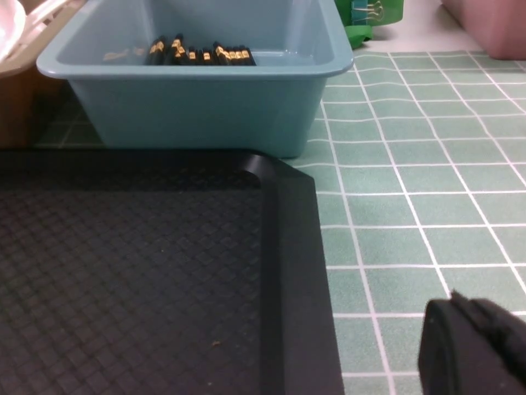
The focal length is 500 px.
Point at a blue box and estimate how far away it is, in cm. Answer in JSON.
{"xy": [190, 103], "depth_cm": 37.0}
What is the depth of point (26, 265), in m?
0.316
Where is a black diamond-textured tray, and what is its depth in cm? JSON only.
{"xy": [81, 264], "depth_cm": 31.7}
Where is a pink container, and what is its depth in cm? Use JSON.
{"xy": [525, 27], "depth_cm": 56.2}
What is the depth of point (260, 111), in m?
0.378
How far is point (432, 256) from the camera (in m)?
0.333
